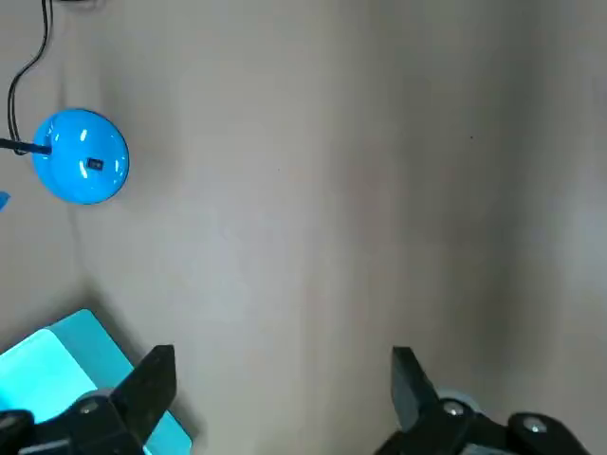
Gripper needs to go left or right to reach the screw at (x=532, y=422)?
Answer:
Right
